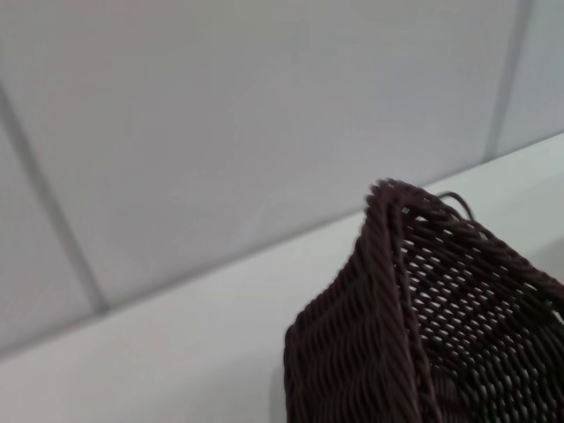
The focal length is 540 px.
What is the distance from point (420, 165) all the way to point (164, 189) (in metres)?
0.306

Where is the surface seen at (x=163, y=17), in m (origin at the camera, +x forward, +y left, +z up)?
(0.394, 0.082, 0.143)

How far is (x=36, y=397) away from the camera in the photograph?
0.477m

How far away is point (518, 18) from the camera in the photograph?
55.2cm

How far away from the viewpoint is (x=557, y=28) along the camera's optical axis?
584 mm

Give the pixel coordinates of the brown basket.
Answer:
(423, 335)

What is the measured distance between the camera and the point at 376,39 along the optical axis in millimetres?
490

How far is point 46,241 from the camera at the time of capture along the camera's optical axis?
1.516 ft

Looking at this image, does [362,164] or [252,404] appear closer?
[252,404]

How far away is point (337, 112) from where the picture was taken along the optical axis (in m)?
0.523

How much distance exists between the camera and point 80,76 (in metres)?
0.393

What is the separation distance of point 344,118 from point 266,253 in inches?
6.36

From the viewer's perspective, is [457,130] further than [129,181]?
Yes

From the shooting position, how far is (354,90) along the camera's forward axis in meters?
0.516

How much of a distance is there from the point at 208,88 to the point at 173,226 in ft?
0.469

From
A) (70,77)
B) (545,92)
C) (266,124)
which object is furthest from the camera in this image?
(545,92)

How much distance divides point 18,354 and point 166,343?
5.58 inches

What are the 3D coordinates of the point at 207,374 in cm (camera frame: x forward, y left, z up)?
(47.0, 6.0, -14.0)
